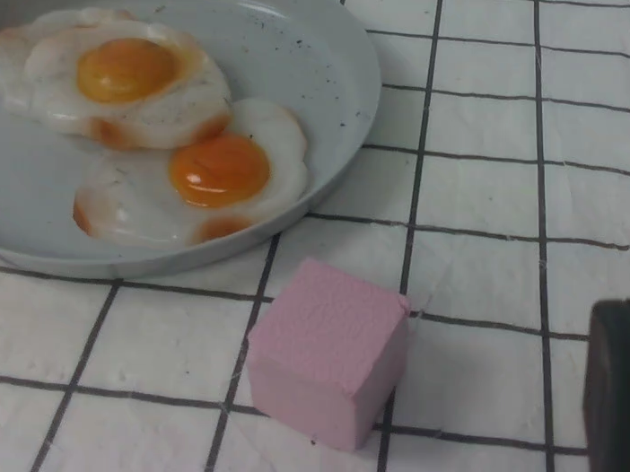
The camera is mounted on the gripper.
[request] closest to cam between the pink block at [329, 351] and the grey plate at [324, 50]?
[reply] The pink block.
